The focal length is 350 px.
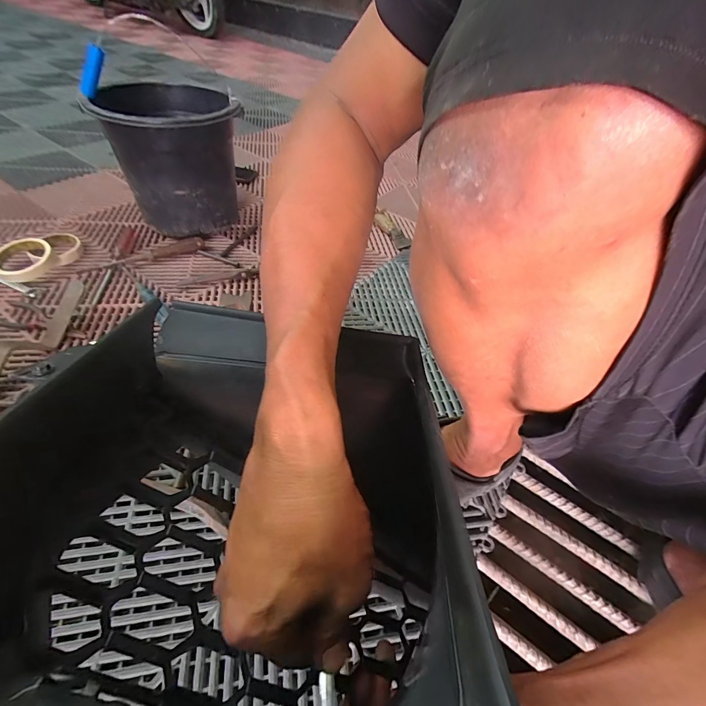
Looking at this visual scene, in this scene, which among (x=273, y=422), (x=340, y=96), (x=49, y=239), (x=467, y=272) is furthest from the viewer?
(x=49, y=239)

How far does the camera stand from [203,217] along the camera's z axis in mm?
752

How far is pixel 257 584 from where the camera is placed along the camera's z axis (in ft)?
0.516

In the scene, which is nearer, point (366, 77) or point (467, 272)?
point (467, 272)

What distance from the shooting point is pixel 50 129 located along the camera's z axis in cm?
121.6

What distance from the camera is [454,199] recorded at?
0.125 meters

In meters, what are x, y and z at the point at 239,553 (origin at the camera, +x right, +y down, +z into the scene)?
(-0.054, 0.095, 0.166)

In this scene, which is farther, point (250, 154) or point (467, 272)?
point (250, 154)

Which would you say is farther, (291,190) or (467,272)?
(291,190)

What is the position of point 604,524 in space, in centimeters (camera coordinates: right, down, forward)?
(33.6, 22.9, 46.8)

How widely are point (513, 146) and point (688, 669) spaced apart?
0.948 feet

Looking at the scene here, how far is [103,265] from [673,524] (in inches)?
36.10

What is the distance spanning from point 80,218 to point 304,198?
882 millimetres

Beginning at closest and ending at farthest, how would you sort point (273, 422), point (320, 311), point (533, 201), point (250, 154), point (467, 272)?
1. point (533, 201)
2. point (467, 272)
3. point (273, 422)
4. point (320, 311)
5. point (250, 154)

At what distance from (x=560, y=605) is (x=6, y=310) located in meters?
0.969

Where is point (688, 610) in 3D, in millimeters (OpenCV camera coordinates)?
(206, 158, 215)

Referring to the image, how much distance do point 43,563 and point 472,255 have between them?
24.6 cm

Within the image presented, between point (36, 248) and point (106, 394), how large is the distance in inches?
27.45

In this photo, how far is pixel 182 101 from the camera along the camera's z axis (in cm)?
81.1

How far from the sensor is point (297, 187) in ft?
0.676

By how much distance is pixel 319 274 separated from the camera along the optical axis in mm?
202

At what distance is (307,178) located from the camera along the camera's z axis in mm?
208

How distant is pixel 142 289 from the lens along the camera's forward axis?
0.634 metres
